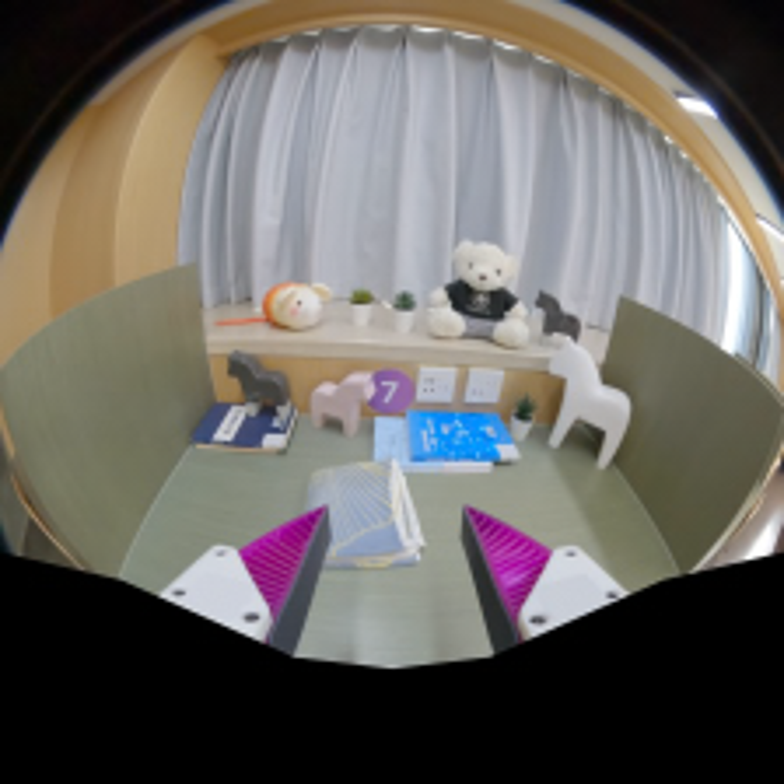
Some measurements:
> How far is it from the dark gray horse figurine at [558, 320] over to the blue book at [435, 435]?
Approx. 443 millimetres.
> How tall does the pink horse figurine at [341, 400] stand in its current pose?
Approx. 146 millimetres.
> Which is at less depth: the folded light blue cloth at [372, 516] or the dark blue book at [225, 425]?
The folded light blue cloth.
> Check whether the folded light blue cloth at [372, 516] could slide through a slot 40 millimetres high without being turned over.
Yes.
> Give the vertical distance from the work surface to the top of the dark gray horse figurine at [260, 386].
Approx. 179 millimetres.
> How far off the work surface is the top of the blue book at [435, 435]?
Approx. 29 millimetres.
